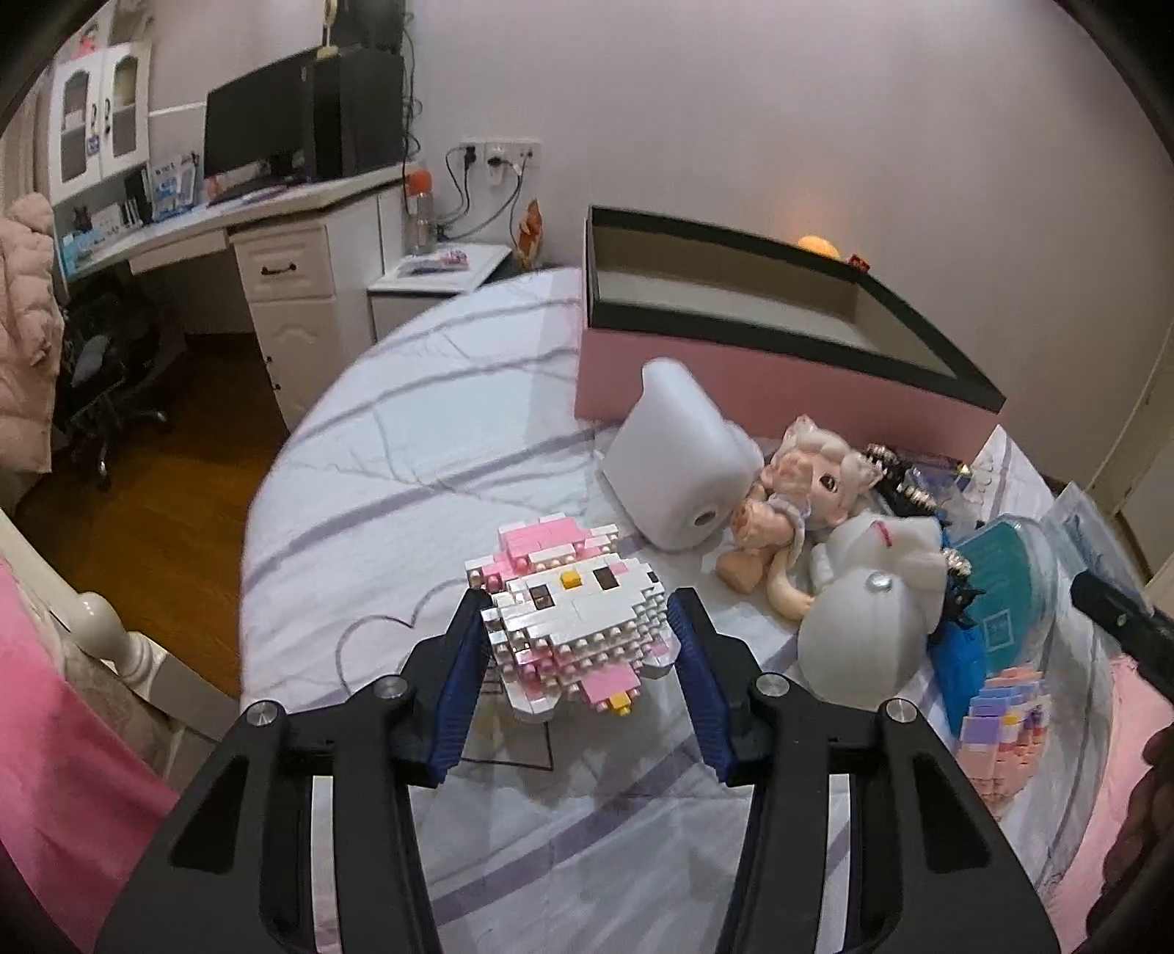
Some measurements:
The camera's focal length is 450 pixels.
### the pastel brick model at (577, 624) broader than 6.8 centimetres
no

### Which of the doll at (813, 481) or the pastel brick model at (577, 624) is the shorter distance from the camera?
the pastel brick model

